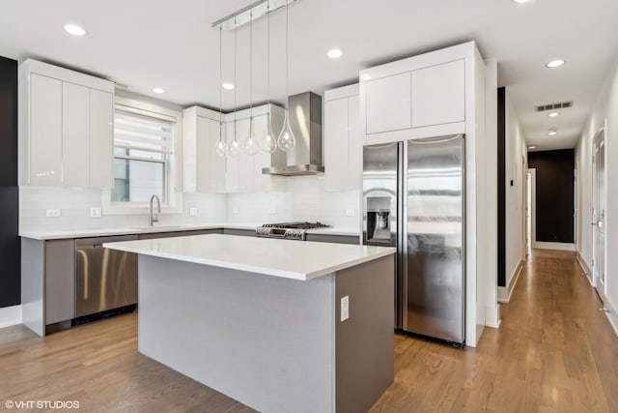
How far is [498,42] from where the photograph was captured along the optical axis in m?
3.04

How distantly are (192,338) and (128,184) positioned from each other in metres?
2.84

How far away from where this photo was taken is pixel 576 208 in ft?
26.2

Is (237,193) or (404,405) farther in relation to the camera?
(237,193)

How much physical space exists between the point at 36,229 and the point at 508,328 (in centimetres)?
484

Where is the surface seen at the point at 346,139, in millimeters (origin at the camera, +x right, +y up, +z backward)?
(433, 777, -4113)

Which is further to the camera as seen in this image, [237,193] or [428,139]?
[237,193]

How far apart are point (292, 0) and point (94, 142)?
2752 mm

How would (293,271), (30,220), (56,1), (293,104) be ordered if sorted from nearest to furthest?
(293,271), (56,1), (30,220), (293,104)

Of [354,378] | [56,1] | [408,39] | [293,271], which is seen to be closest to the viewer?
[293,271]

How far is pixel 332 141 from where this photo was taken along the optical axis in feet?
13.8

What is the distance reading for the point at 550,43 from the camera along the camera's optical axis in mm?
3055

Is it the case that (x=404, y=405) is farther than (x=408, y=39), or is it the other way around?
(x=408, y=39)

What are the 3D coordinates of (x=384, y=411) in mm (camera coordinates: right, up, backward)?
(440, -1188, -2049)

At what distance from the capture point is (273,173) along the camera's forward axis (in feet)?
15.1

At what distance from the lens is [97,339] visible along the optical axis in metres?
3.13

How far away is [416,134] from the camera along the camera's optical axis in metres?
3.19

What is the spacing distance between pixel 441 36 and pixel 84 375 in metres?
3.77

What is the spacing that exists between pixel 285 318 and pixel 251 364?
42 centimetres

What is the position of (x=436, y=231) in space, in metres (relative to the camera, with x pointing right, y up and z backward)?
(1.09, -0.21, -3.02)

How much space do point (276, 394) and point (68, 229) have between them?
10.5ft

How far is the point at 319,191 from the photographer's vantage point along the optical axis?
4.83 metres

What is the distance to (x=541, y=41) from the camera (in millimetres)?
3016
